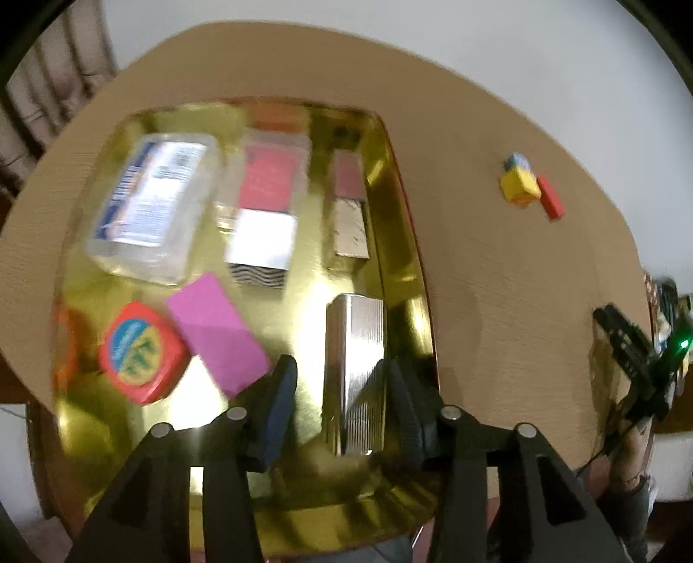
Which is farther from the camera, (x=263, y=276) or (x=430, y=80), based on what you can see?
(x=430, y=80)

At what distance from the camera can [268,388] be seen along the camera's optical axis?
8.7 centimetres

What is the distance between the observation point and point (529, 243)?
0.21 metres

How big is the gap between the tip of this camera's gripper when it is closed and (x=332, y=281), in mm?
49

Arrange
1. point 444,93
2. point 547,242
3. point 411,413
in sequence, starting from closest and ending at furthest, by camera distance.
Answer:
point 411,413 < point 547,242 < point 444,93

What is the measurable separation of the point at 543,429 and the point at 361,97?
0.36 meters

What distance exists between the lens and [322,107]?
132 millimetres

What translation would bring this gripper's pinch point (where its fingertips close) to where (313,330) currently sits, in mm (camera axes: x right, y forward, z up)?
(-18, 14, 15)

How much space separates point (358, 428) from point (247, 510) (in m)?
0.08

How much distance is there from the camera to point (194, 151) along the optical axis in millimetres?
114

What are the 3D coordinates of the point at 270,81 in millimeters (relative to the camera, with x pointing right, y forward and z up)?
(-76, 198, 216)

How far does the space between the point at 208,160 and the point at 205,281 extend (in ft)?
0.22

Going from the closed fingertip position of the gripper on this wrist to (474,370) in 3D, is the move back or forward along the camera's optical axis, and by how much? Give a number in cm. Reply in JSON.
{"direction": "forward", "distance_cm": 3.1}

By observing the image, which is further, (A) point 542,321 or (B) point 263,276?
(A) point 542,321

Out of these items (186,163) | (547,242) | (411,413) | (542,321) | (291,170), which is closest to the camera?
(411,413)

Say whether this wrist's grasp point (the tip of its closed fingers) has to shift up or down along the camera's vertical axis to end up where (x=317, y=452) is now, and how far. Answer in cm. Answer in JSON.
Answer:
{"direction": "down", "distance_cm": 5.1}

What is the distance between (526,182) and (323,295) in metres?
0.22

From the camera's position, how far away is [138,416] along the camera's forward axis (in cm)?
10.6

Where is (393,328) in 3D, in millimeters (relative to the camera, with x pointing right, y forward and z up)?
(25, 137, -18)

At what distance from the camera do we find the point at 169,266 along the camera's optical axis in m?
0.11

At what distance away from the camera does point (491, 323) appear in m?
0.17

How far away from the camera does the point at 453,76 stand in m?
0.30

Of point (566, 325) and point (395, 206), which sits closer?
point (395, 206)

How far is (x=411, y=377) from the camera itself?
0.313ft

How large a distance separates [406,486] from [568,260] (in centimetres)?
28.6

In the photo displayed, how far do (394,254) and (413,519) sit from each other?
0.457ft

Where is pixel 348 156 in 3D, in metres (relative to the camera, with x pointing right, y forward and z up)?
(0.001, 0.160, 0.092)
